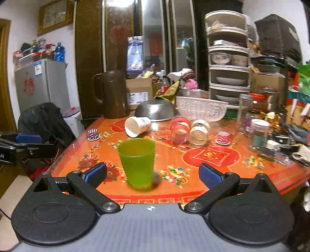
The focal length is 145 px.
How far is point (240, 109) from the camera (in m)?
0.480
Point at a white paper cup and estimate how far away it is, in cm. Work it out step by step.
Location: (136, 126)
Edges: (124, 127), (150, 127)
Apparent span = 150 - 124 = 26 px
Real span ≈ 9.4 cm
Depth = focal length · real span / apparent span = 145 · 9.4 / 26 = 52.4 cm
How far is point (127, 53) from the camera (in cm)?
117.5
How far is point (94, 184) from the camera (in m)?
0.100
